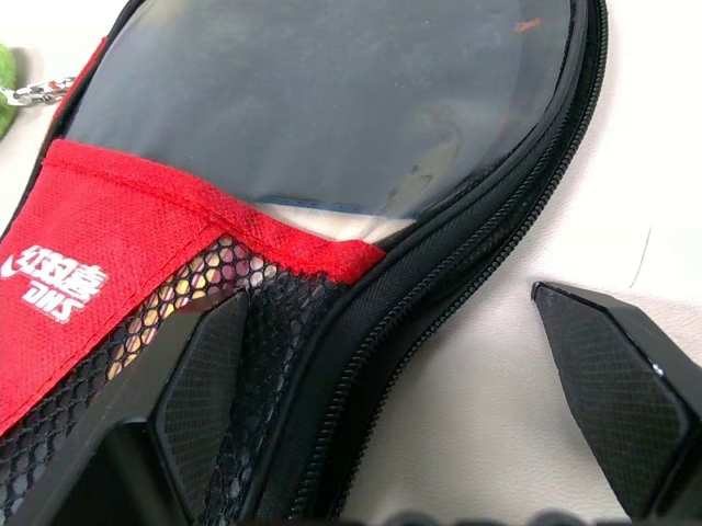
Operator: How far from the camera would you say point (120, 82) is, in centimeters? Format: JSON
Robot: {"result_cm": 14.6}
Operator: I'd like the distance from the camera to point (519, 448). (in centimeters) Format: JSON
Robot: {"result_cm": 9.3}
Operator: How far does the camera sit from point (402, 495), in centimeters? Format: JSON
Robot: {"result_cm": 9.1}
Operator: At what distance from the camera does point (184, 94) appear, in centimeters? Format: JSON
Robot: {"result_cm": 13.6}
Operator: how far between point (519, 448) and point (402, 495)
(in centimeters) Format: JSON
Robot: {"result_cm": 2.7}
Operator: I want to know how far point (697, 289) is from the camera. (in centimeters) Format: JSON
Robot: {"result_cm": 9.4}
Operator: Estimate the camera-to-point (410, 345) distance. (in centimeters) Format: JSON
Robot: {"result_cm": 9.4}
